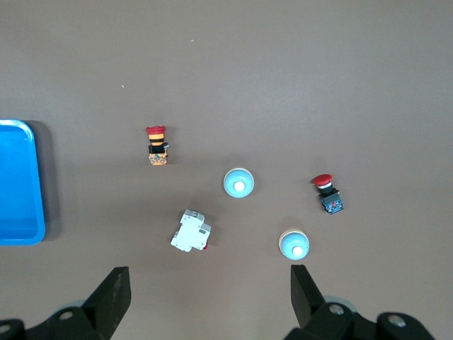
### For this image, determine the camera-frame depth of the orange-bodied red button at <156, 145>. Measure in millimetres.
Maybe 544 mm.

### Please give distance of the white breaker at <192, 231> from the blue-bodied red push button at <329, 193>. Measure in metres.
That's roughly 0.293 m.

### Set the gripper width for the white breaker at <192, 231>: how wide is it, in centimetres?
Approximately 6.2 cm.

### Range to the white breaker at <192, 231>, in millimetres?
It's 566 mm away.

